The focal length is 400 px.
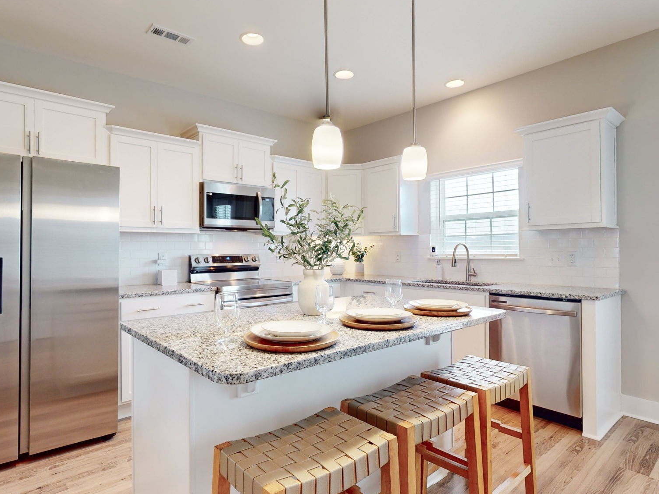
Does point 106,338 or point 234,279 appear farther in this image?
point 234,279

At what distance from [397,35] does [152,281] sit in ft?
9.54

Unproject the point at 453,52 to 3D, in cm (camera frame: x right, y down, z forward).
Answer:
(97, -152, 314)

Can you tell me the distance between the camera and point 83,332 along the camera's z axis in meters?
2.56

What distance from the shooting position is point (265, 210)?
4111 millimetres

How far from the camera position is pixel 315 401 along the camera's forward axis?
5.38 feet

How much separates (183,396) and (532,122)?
135 inches

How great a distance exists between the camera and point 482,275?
3786 millimetres

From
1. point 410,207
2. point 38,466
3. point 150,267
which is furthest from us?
point 410,207

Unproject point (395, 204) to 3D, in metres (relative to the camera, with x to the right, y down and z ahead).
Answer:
(0.71, -0.46, 4.29)

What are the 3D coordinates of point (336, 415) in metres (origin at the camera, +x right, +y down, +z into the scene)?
(0.02, 0.58, 1.39)

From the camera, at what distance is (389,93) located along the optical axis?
401cm

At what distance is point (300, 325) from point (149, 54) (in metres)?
2.87

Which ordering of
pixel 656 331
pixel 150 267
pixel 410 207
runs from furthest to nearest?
pixel 410 207 → pixel 150 267 → pixel 656 331

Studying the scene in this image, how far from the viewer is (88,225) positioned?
2.59 m

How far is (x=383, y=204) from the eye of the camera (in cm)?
440

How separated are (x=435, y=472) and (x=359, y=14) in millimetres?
2819

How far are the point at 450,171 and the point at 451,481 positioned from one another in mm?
2821

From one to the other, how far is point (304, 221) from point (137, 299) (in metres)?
1.88

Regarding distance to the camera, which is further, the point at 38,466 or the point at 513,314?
the point at 513,314

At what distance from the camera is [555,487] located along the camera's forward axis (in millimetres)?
2030

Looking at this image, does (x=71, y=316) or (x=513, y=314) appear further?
(x=513, y=314)

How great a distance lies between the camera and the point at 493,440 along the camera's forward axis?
259 centimetres
